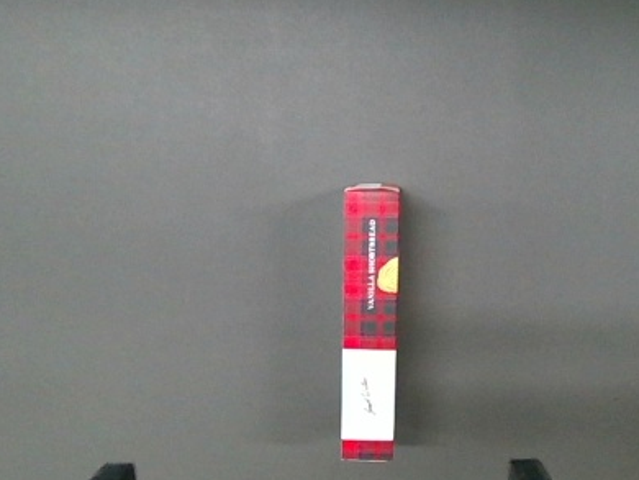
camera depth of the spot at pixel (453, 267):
55.4 cm
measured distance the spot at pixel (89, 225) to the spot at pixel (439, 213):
30.9 cm
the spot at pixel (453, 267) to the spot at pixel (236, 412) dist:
23.9 cm
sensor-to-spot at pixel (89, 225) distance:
57.7 cm
